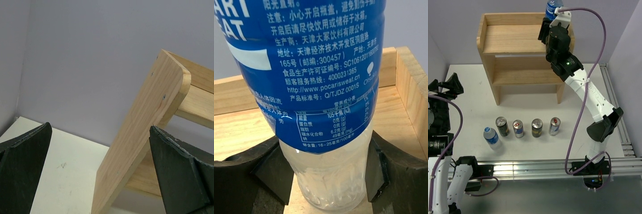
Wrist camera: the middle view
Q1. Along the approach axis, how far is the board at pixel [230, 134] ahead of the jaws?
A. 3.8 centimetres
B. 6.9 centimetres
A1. A. 3.8 centimetres

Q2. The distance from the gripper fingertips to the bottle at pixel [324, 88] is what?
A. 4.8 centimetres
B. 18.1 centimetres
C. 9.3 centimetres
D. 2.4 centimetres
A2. C. 9.3 centimetres

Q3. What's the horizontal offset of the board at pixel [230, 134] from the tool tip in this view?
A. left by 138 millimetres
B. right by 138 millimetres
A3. A. left by 138 millimetres

